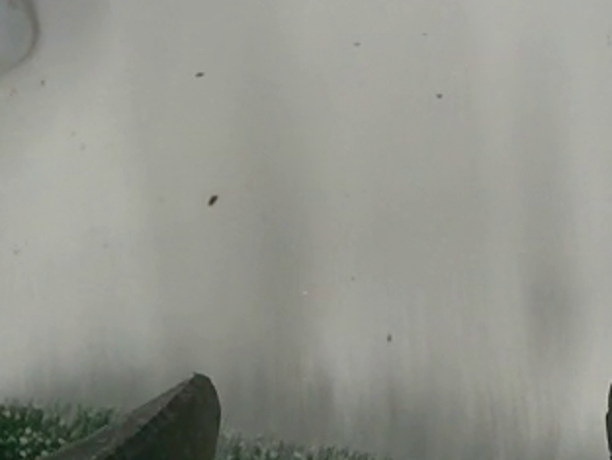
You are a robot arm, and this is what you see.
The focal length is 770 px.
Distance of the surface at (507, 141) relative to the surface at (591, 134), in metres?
About 0.036 metres.

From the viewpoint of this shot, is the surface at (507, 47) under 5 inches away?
No.

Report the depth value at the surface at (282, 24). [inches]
Roughly 14.9 inches from the viewpoint.

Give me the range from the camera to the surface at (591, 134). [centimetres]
Roughly 31.2 centimetres.

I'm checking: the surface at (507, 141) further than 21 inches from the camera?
No.

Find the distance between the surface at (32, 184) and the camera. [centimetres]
That's 44.4 centimetres.

